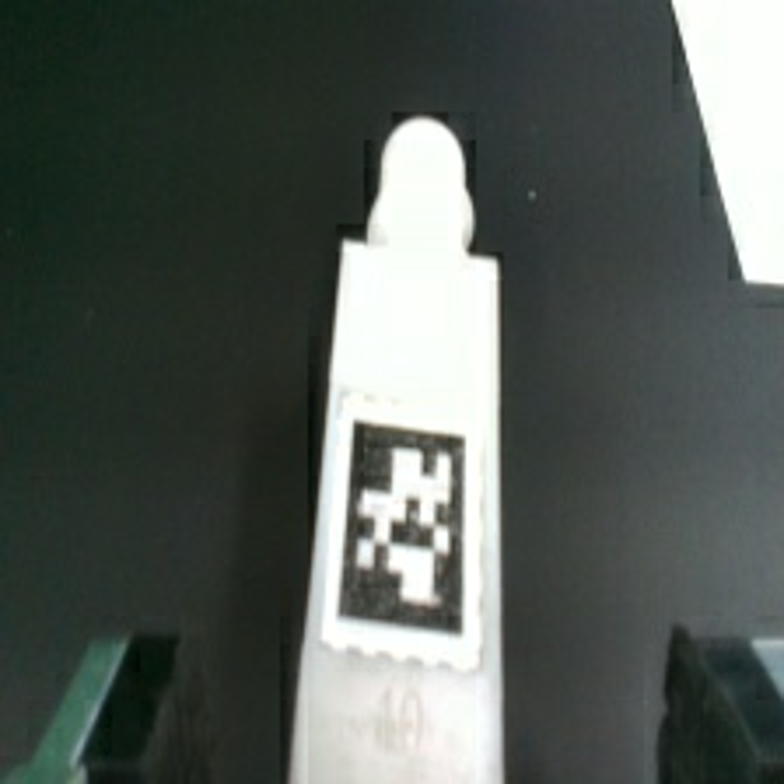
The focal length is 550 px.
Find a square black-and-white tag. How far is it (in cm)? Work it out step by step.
Position in the image: (404, 516)
Edge pixels: (330, 533), (477, 533)
Apparent size = 477 - 330 = 147 px
Physical size ≈ 2.4 cm
Depth = focal length * physical size / apparent size = 550 * 2.4 / 147 = 9.0 cm
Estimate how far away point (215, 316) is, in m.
0.139
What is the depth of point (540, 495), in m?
0.125
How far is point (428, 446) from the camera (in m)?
0.096
